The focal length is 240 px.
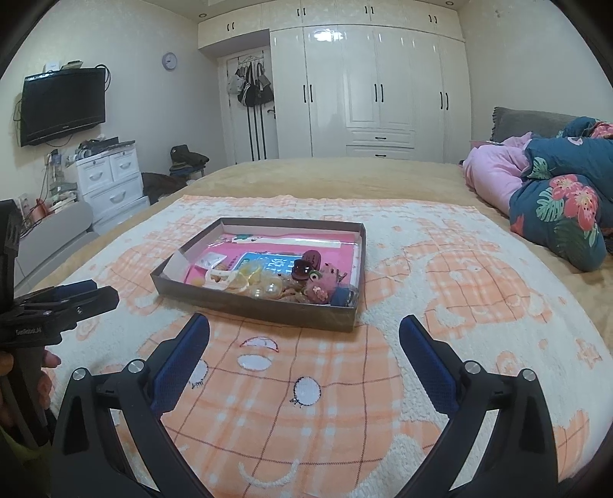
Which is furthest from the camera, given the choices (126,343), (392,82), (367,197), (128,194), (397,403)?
(392,82)

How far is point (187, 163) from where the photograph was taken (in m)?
2.127

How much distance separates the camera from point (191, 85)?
2.133 meters

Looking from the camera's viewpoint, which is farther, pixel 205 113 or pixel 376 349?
pixel 205 113

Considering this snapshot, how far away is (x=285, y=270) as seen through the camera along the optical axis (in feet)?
1.195

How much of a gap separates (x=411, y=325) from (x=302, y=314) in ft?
0.565

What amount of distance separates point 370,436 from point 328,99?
2.815 meters

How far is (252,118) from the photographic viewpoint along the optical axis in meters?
2.929

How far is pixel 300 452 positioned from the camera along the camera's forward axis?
0.131m

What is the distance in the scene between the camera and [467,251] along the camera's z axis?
37.2 cm

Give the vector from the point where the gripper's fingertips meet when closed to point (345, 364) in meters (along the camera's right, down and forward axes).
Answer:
(0.040, 0.076, 0.085)

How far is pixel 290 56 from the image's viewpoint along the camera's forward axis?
6.617ft

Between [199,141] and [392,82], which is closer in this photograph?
[392,82]

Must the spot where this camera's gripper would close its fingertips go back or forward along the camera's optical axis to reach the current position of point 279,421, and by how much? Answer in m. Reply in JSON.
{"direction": "forward", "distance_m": 0.030}

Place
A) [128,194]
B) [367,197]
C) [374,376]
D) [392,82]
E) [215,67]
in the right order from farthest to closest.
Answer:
[215,67]
[392,82]
[128,194]
[367,197]
[374,376]

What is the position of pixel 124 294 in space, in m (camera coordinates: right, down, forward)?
(-0.314, 0.075, 0.319)

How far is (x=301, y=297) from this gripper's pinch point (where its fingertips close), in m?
0.147

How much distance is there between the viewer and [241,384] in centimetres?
19.5

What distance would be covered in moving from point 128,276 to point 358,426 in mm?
455

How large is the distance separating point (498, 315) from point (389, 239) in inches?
9.85

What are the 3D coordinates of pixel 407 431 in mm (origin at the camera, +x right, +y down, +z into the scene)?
(84, 147, 137)

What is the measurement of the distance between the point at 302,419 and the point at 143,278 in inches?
14.46

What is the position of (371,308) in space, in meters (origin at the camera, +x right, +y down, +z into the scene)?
(0.085, 0.071, 0.284)

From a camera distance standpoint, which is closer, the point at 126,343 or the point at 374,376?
the point at 374,376

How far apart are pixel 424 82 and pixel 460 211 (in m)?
2.417

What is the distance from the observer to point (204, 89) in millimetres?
2416

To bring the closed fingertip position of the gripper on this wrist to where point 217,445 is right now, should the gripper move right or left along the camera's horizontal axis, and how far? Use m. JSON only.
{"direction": "left", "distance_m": 0.071}
